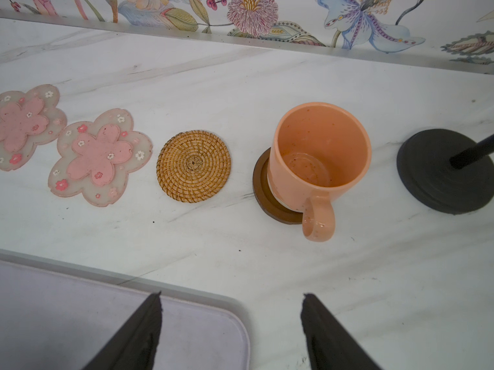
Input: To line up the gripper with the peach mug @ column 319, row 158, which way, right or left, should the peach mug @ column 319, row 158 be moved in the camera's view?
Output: left
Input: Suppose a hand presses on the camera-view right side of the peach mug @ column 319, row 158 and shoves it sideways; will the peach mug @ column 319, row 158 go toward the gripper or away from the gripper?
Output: toward the gripper
